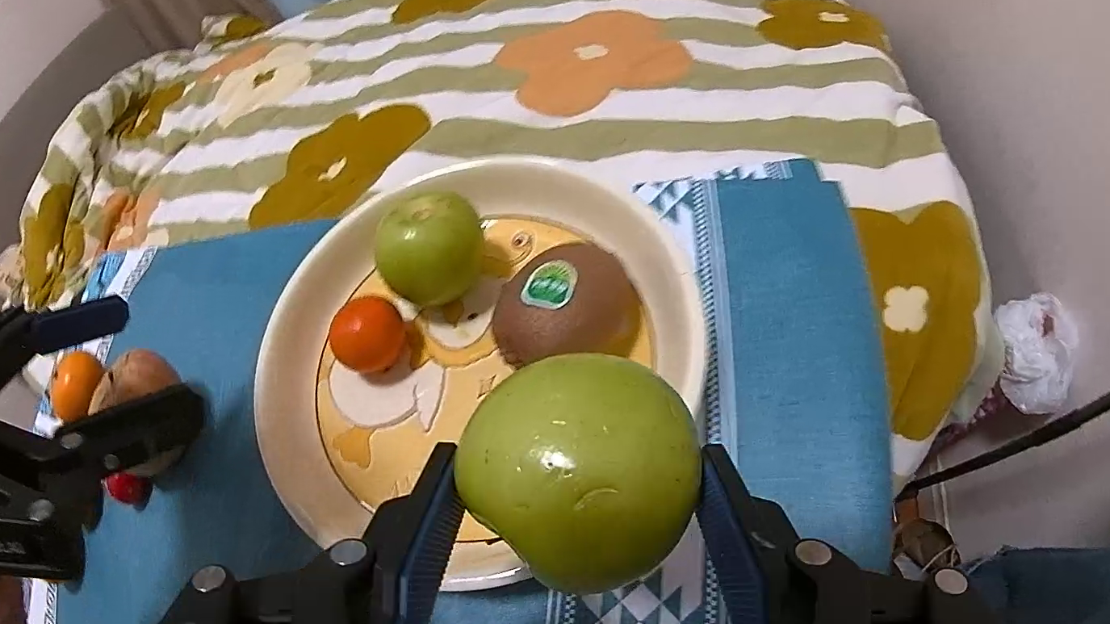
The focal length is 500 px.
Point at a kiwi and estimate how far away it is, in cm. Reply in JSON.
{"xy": [573, 299], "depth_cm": 18.4}
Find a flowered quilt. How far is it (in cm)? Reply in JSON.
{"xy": [631, 61], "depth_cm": 63.1}
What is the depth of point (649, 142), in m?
0.552
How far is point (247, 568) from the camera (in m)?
0.186
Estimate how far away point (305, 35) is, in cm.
87.0
